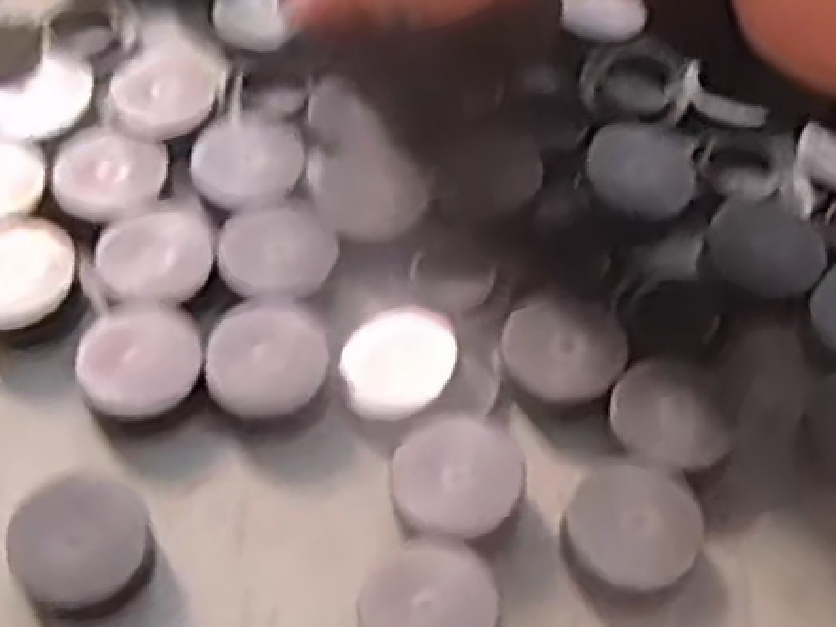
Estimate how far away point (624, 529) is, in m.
0.29
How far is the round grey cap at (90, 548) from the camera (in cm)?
29.8
